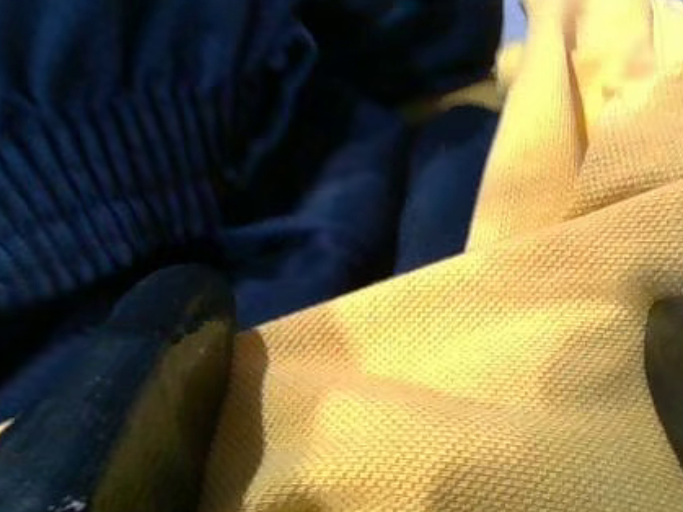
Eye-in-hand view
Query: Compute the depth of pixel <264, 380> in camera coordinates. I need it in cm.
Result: 9.6 cm.
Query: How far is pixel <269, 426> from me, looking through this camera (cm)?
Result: 8.8 cm.
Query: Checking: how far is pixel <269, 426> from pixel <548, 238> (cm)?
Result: 5.2 cm.
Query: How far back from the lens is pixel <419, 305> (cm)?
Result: 10.3 cm.
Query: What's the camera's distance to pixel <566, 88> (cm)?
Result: 13.7 cm.
